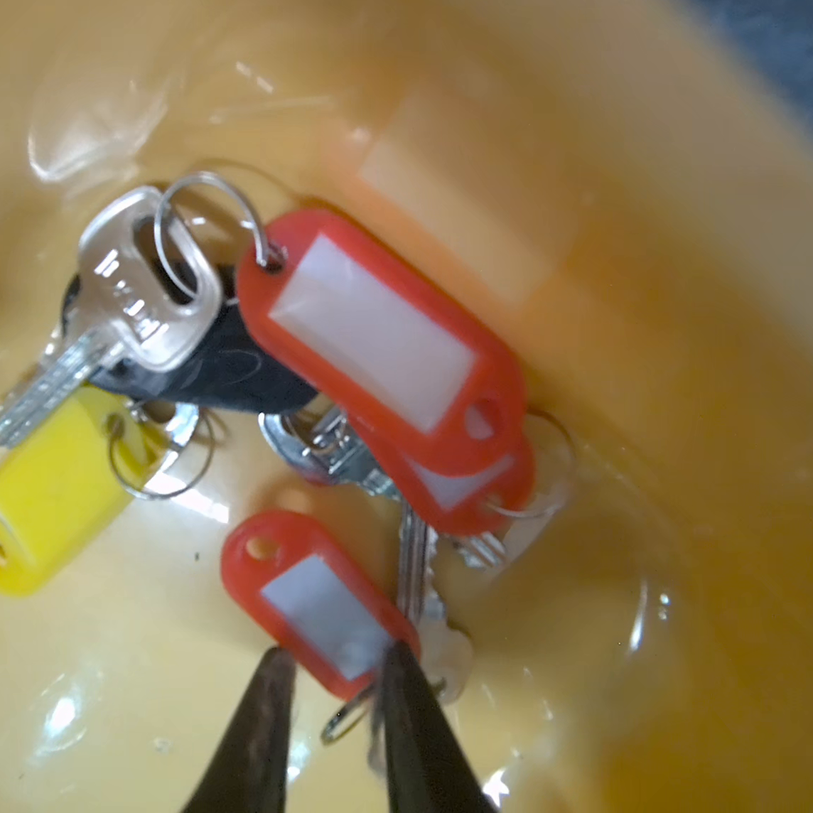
Question: Suppose the yellow tag at (x=50, y=497) gets towed away from the red-tagged key at (x=291, y=577). Which side of the yellow tag at (x=50, y=497) is at the back, left or right? Answer in JSON.
Answer: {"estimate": "right"}

Question: If an outpainting tool extended the scene outward past the labelled red tag at (x=448, y=500), away from the yellow tag at (x=50, y=497), which border would grow, right or left? Answer in JSON.
Answer: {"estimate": "right"}

Question: To slide the labelled red tag at (x=448, y=500) toward the red-tagged key at (x=291, y=577), which way do I push it, left or right, from the camera's view? Answer in JSON.
Answer: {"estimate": "left"}

